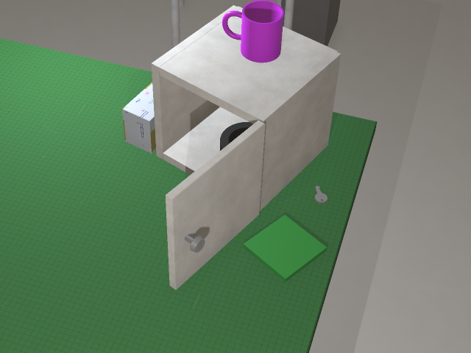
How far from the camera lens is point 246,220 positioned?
57.85 inches

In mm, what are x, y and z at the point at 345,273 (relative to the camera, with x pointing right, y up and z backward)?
(303, -267, -2295)

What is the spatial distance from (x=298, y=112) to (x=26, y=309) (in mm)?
563

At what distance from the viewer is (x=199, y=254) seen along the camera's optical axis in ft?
4.537

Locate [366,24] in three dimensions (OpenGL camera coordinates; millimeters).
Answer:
(496, 574, -3143)

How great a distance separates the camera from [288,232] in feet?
4.801

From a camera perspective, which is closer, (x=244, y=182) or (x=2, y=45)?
(x=244, y=182)

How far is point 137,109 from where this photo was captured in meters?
1.573

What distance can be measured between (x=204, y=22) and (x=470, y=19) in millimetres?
1016

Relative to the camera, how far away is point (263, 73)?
1.438m

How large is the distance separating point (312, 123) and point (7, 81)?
670 millimetres

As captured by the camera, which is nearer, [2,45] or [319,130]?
[319,130]

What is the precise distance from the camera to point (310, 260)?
142.4 centimetres

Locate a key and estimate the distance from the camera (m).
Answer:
(320, 195), 1.538 m

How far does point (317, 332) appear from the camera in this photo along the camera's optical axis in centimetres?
215.5

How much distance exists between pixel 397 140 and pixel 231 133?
1213 mm

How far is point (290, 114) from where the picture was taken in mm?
1425

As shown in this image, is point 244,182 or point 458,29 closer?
point 244,182
